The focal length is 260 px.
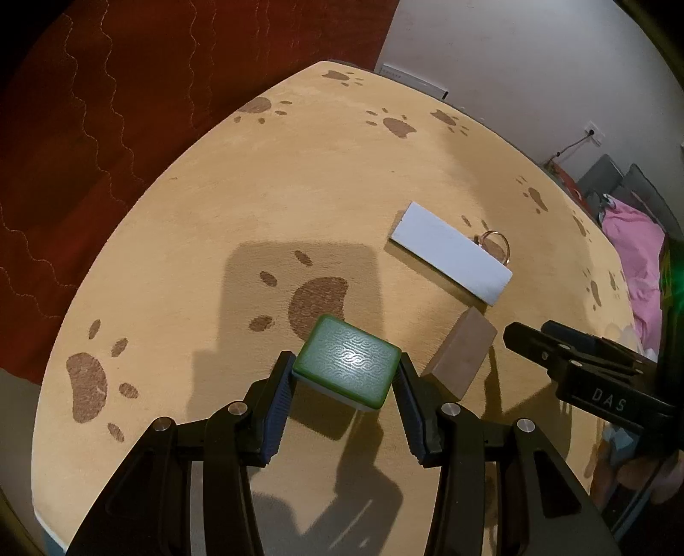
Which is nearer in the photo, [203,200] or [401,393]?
[401,393]

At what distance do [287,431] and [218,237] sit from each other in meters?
0.12

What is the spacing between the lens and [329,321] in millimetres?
108

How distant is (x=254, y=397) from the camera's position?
82mm

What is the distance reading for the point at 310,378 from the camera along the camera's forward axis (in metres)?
0.10

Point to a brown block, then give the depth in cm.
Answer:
(462, 355), 14.0 cm

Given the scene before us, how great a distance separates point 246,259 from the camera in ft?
0.49

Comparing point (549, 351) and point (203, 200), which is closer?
point (549, 351)

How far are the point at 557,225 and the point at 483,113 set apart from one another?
4.586 feet

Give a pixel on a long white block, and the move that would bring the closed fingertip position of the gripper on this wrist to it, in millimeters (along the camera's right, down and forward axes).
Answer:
(451,252), offset (73, -60, 33)

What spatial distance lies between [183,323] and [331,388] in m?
0.09

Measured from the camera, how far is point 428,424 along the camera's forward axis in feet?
0.22

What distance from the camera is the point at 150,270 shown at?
13.0cm

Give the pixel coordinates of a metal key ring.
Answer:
(496, 244)

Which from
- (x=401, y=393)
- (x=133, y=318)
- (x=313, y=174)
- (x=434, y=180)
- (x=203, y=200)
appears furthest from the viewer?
(x=434, y=180)

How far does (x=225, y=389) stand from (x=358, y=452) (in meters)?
0.08

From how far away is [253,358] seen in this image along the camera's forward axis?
0.419ft

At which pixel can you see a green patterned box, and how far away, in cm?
(349, 362), 10.1 cm

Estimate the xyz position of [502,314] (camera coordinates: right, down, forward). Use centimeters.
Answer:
(12.5, 1.9, 17.8)

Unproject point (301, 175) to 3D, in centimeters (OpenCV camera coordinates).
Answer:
(-3.1, -8.7, 18.4)

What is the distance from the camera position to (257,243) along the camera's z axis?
154mm

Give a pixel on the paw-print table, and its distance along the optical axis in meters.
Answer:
[257,193], 0.169 meters

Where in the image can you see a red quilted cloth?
(86,128)
